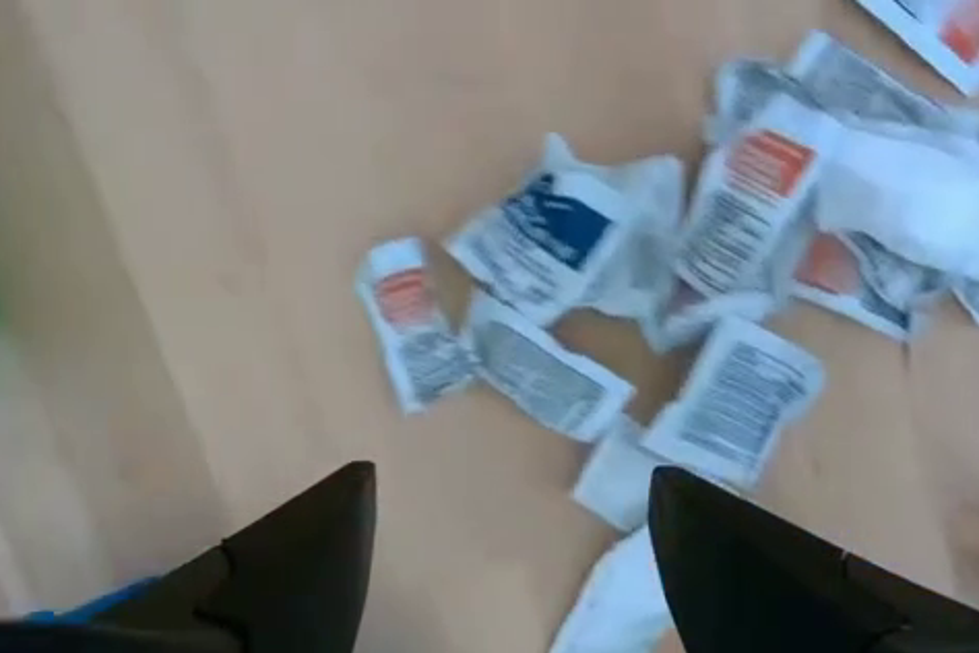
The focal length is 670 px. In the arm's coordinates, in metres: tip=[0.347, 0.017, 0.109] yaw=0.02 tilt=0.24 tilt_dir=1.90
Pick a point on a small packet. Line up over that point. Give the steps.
Small packet: at (618, 623)
Where the gripper would land: (514, 397)
Gap right in the image ≈ 0.036 m
Gap up in the image ≈ -0.082 m
Image right, in the arm's axes = (cos(yaw), sin(yaw)) = (cos(0.02), sin(0.02)) = (1.000, 0.020)
Image up, in the arm's axes = (-sin(yaw), cos(yaw)) = (-0.020, 1.000)
Move = gap right · image right + gap up · image up = 0.036 · (1.000, 0.020) + (-0.082) · (-0.020, 1.000) = (0.038, -0.081) m
New position = tip + move = (0.347, 0.017) + (0.038, -0.081) = (0.385, -0.064) m
Length of the move = √(0.038² + (-0.081)²) = 0.089 m
Lined up to begin with (within 0.02 m)? 0.089 ≥ 0.02, so no
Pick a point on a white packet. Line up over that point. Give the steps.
White packet: at (562, 389)
Where the gripper would land: (514, 397)
Gap right in the image ≈ 0.015 m
Gap up in the image ≈ 0.003 m
Image right, in the arm's axes = (cos(yaw), sin(yaw)) = (cos(0.02), sin(0.02)) = (1.000, 0.020)
Image up, in the arm's axes = (-sin(yaw), cos(yaw)) = (-0.020, 1.000)
Move = gap right · image right + gap up · image up = 0.015 · (1.000, 0.020) + 0.003 · (-0.020, 1.000) = (0.015, 0.003) m
New position = tip + move = (0.347, 0.017) + (0.015, 0.003) = (0.362, 0.020) m
Length of the move = √(0.015² + 0.003²) = 0.015 m
Lined up to begin with (within 0.02 m)? 0.015 < 0.02, so yes
